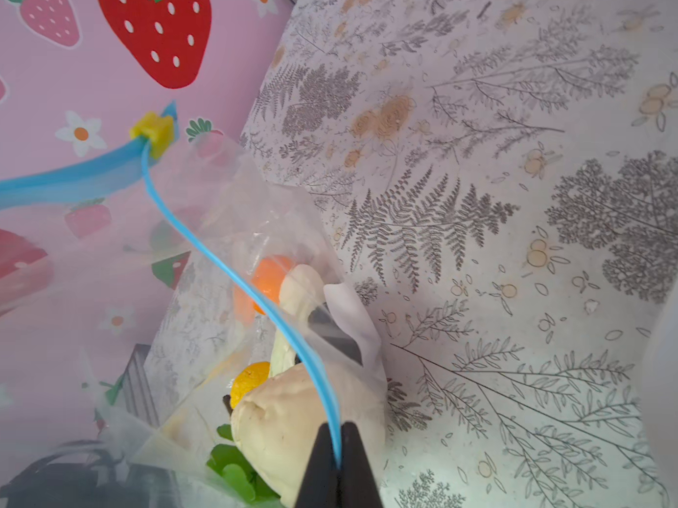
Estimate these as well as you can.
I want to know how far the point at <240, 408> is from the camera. around 0.168 m
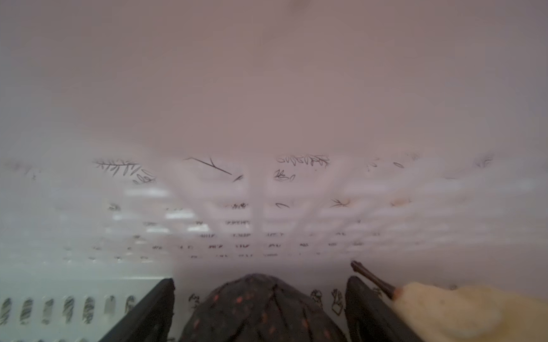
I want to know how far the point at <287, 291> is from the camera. around 0.085 m
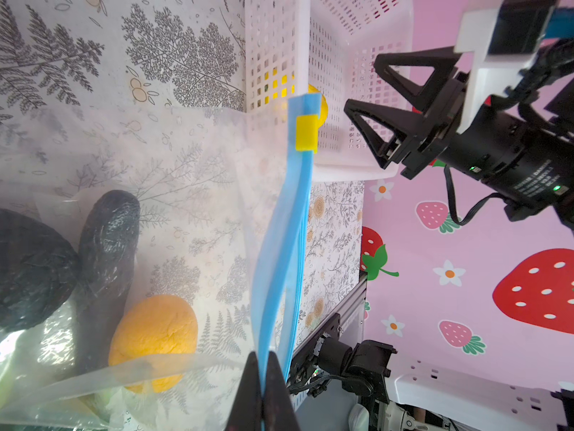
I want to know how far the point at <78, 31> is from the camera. around 0.158 m
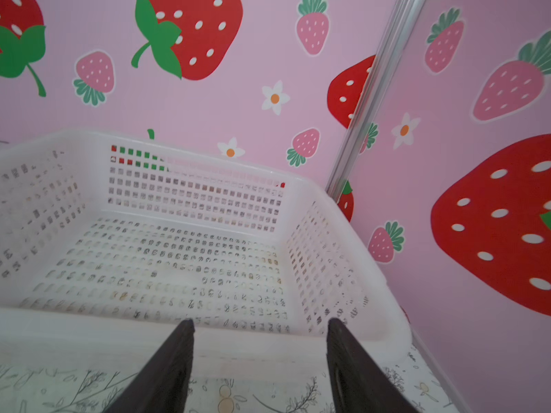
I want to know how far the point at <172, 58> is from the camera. around 0.427 m
